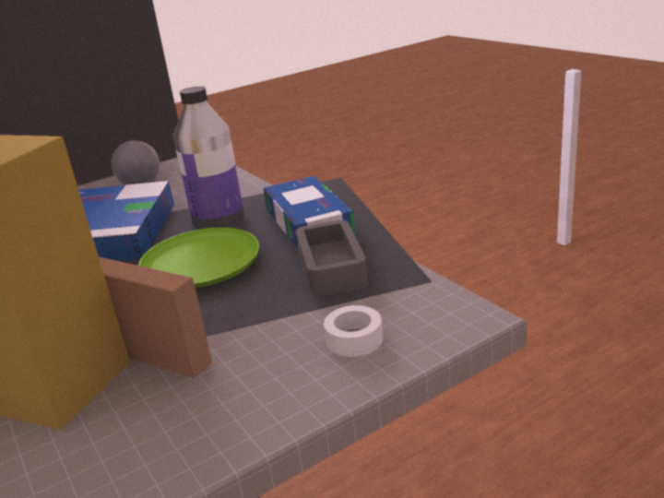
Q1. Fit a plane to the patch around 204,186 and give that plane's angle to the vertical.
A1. 0°

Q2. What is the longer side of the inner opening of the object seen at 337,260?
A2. 0.086 metres

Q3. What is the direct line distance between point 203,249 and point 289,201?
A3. 0.113 metres

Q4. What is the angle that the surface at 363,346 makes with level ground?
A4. 90°

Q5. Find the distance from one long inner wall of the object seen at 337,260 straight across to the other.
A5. 0.040 metres

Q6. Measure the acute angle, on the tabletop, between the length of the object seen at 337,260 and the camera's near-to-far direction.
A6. 7°

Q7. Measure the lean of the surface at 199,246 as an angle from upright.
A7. 90°

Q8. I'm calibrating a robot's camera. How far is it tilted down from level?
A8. 27°

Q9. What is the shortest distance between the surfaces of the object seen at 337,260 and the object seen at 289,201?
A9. 0.003 metres

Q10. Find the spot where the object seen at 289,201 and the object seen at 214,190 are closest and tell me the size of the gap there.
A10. 0.028 metres

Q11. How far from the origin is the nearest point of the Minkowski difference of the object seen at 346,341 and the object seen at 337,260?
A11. 0.056 metres

